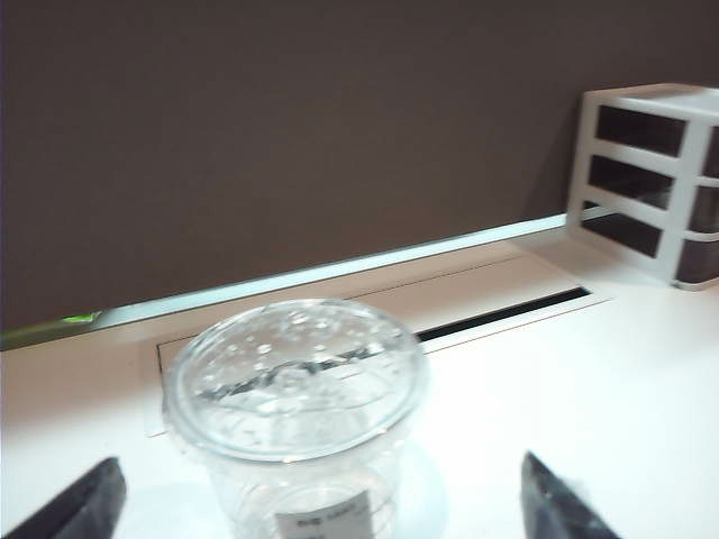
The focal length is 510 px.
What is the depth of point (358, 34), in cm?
40.9
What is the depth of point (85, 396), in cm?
35.3
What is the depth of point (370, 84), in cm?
43.1
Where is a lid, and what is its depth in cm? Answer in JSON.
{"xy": [298, 378], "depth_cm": 18.0}
